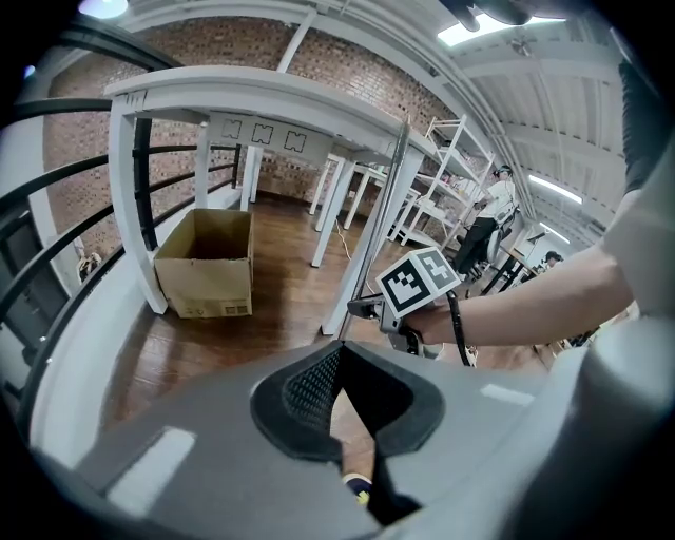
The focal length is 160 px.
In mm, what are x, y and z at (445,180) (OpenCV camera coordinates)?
(1530, -1295, 1902)

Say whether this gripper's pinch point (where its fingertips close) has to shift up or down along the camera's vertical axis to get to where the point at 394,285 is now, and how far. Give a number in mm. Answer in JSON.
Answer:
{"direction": "up", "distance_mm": 34}

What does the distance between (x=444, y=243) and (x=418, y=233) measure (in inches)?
20.18

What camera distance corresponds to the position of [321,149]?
53.2cm

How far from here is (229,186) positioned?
1.472 meters

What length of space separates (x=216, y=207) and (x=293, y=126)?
3.472ft

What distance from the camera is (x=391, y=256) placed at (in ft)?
5.604

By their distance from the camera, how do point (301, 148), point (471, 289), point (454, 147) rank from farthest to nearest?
point (471, 289)
point (454, 147)
point (301, 148)

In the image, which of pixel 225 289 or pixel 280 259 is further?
pixel 280 259

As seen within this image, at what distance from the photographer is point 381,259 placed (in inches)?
60.66

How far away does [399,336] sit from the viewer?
0.215 metres

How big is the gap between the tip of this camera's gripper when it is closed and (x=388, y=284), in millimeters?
114

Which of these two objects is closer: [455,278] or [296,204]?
[455,278]

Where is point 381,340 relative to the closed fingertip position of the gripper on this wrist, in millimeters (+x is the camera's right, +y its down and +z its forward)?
(194, 297, 631)

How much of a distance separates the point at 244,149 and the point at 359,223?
5.769 feet

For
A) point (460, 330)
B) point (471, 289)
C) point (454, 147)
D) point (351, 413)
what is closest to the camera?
point (460, 330)

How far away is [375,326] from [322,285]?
381 millimetres

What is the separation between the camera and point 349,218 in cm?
181.1

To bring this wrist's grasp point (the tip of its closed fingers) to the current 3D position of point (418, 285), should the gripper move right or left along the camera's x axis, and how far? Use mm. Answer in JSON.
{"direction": "right", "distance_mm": 80}

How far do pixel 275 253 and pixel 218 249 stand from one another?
35.7cm

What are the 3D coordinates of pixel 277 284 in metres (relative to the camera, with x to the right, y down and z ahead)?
(-0.331, 0.078, 0.811)

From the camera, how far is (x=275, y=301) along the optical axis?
721 mm

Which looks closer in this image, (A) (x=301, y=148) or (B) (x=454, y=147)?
(A) (x=301, y=148)

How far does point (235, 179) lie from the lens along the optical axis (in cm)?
143.5

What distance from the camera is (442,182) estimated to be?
1750mm

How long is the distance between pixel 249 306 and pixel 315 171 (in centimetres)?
188.1

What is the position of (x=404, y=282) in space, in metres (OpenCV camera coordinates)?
(0.077, 0.015, 0.185)
